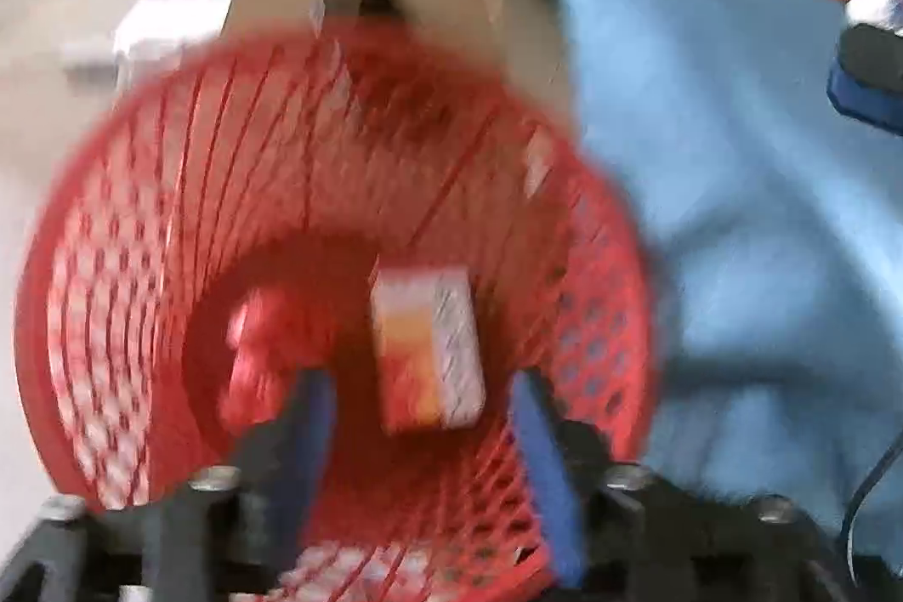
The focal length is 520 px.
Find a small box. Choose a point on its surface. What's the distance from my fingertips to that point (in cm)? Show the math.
Where the fingertips would meet: at (417, 382), depth: about 13.1 cm
Small box: at (425, 351), depth: about 25.2 cm
Ahead = object depth - fingertip depth = 25.2 - 13.1 = 12.1 cm
Right of the fingertips: about 0.4 cm
Down from the fingertips: about 1.7 cm
Total distance = sqrt(ahead^2 + right^2 + down^2) = sqrt(12.1^2 + 0.4^2 + 1.7^2) = 12.2 cm
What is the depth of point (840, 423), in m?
0.174
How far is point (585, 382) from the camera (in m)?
0.203
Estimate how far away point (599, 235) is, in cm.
20.4
